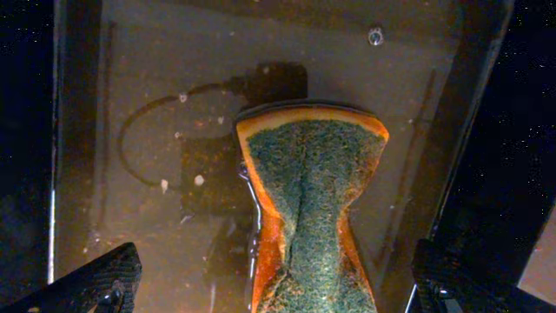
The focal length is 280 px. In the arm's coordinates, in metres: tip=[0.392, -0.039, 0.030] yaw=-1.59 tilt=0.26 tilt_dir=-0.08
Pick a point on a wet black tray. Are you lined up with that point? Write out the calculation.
Wet black tray: at (174, 103)
Where the gripper would land: (276, 251)
Offset right in the picture: about -0.043 m
Offset up in the picture: about 0.050 m
Picture right, in the arm's axes = (cos(yaw), sin(yaw)) = (cos(-1.59), sin(-1.59)) = (-0.019, -1.000)
Picture up, in the arm's axes = (-sin(yaw), cos(yaw)) = (1.000, -0.019)
Move = offset right * picture right + offset up * picture up = -0.043 * (-0.019, -1.000) + 0.050 * (1.000, -0.019) = (0.051, 0.042) m
Goal = tip + move = (0.392, -0.039) + (0.051, 0.042) = (0.443, 0.003) m
Length of the move = sqrt(0.051^2 + 0.042^2) = 0.066 m
Lined up (within 0.02 m)? 0.066 >= 0.02, so no
